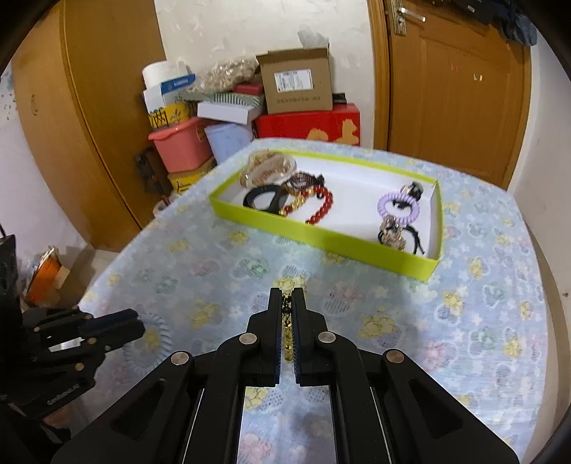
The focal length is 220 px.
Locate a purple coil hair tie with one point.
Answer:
[398, 207]

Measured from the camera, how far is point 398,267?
0.616ft

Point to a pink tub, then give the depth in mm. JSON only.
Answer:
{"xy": [182, 146], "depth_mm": 751}

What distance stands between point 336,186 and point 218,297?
0.22 metres

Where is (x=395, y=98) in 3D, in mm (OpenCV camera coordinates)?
(456, -582, 681)

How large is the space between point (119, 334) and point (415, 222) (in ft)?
1.06

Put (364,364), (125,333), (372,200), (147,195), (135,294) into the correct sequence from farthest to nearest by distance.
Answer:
(147,195) > (372,200) > (135,294) > (125,333) > (364,364)

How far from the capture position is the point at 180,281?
0.739 feet

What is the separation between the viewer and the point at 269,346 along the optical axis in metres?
0.08

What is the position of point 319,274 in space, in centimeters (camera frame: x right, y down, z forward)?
(3.4, 3.4, 20.9)

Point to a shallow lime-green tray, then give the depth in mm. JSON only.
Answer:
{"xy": [321, 237], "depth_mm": 216}

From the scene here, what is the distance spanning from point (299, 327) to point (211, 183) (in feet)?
1.13

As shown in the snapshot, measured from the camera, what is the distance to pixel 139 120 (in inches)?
26.19

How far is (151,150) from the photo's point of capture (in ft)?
2.47

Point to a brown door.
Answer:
(457, 96)

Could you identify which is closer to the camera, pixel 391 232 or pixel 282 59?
pixel 391 232

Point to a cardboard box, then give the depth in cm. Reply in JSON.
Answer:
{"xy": [296, 84], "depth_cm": 64.0}

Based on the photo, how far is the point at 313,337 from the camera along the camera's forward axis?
80 millimetres

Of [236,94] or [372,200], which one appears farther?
[236,94]

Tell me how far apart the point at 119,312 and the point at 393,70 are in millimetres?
1034

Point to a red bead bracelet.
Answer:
(323, 210)

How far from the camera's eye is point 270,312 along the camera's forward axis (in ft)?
0.32

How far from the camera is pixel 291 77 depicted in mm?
623
